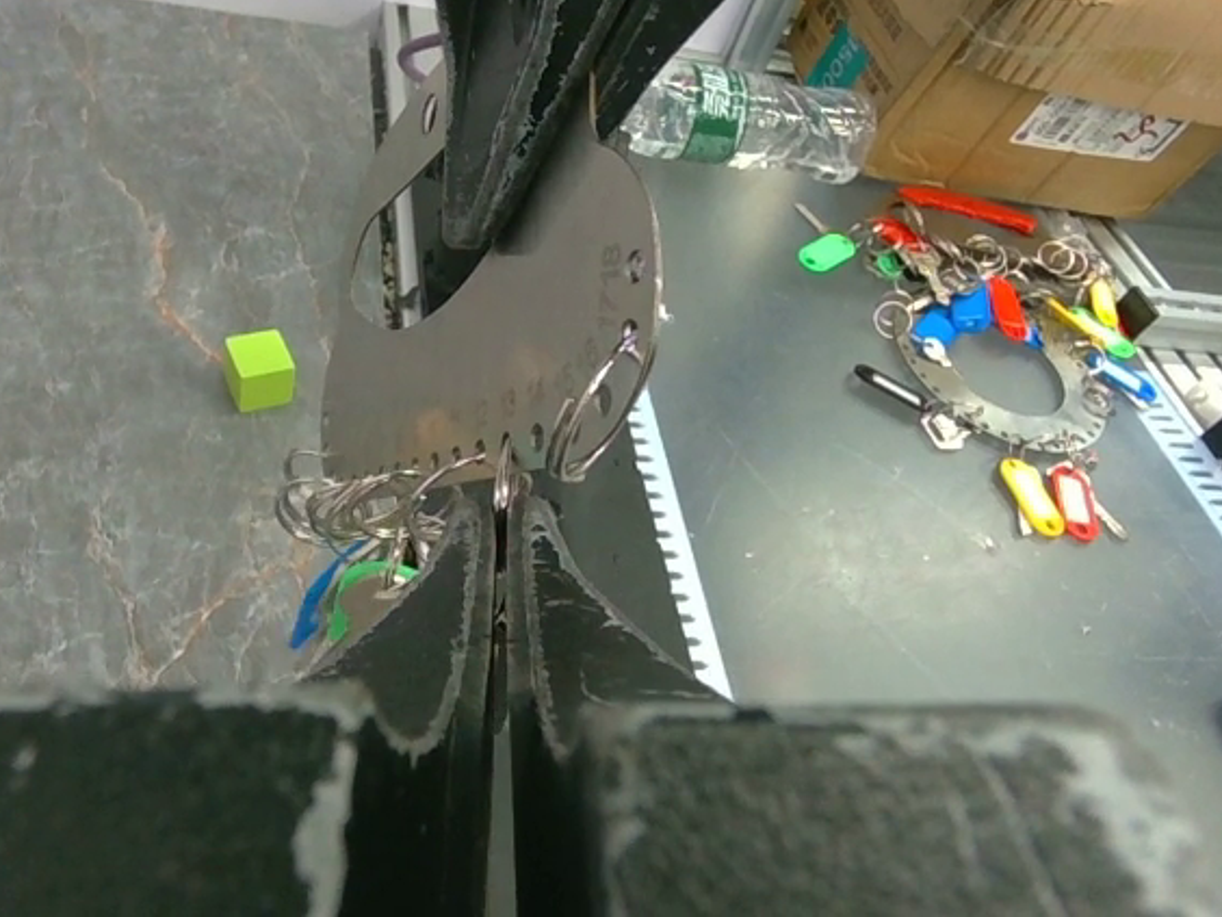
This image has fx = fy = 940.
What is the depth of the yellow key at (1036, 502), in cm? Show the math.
True span ≈ 4.8 cm
Edge pixels: (1011, 457), (1055, 537)
Span in pixels = √((1055 - 1011)² + (537 - 457)²) = 91 px
Distance from the camera = focal length × true span / span in pixels = 940 × 4.8 / 91 = 49.6 cm
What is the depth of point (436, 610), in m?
0.098
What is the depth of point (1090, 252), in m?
0.693
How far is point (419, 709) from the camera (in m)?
0.071
